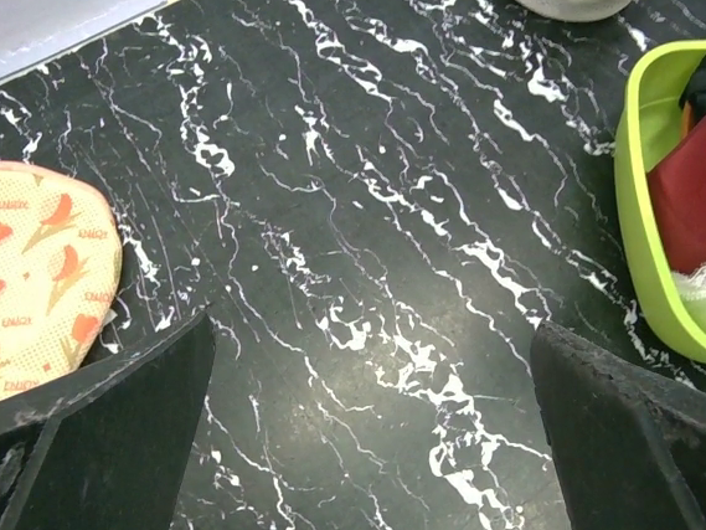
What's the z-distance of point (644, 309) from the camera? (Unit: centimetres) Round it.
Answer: 41
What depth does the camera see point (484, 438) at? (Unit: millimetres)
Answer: 397
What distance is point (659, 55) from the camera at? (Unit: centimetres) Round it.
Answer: 42
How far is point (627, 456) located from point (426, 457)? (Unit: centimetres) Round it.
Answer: 32
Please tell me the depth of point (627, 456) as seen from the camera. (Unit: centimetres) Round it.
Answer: 9
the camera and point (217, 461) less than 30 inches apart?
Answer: yes
